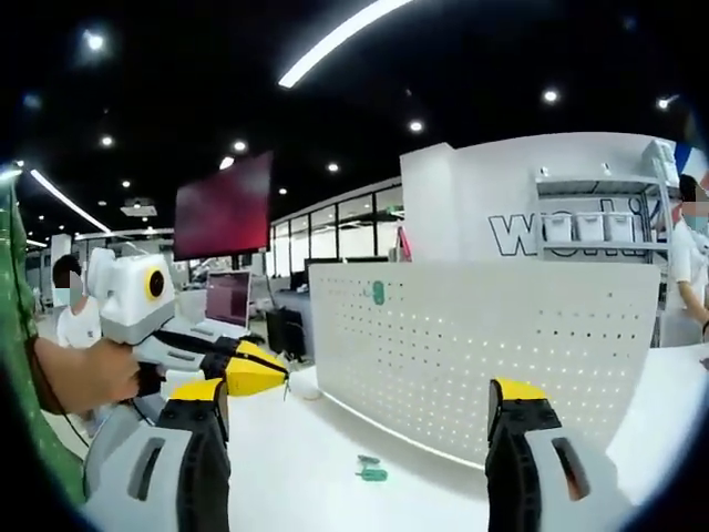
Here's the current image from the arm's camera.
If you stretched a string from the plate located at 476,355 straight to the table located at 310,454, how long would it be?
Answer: 14.5 inches
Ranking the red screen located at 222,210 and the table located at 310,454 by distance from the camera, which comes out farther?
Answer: the red screen
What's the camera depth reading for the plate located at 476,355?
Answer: 11.8 inches
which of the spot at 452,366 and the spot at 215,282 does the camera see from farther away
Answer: the spot at 215,282
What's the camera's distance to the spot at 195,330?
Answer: 7.0 inches
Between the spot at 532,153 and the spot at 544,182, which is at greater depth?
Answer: the spot at 532,153
